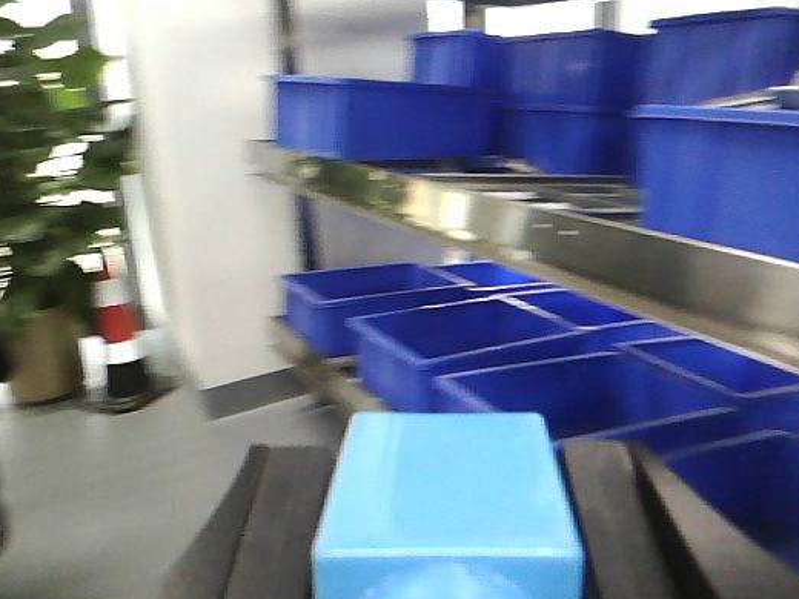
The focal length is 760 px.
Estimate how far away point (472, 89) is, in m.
1.779
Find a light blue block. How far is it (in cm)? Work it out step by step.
Location: (449, 558)
Endpoints: (314, 549), (581, 549)
Size in the image = 581 − 314 = 267 px
Physical size ≈ 3.0 cm
Distance from the camera = focal length × physical size ÷ size in the image = 760 × 3.0 ÷ 267 = 8.5 cm
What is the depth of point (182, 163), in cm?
226.4
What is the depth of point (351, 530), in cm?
8.7
